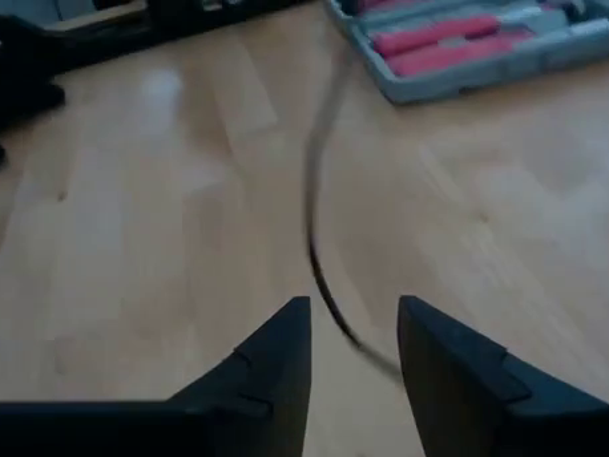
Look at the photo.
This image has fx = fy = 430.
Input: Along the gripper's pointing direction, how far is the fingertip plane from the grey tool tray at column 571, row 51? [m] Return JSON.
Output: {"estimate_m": 0.262}
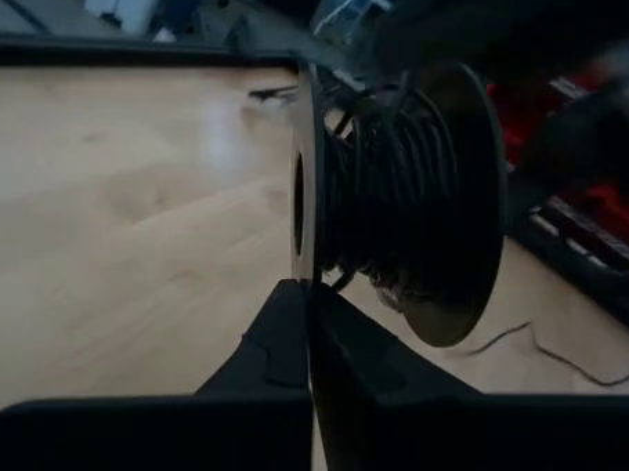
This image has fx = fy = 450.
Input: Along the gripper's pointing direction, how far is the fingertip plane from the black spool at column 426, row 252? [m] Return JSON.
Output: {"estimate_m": 0.006}
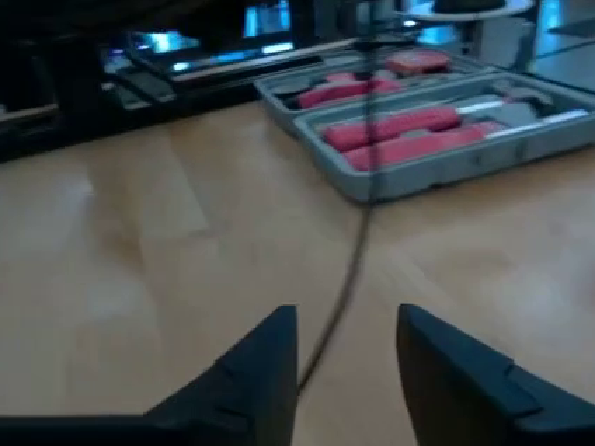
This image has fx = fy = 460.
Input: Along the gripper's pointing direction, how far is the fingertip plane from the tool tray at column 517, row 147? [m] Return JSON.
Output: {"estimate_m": 0.205}
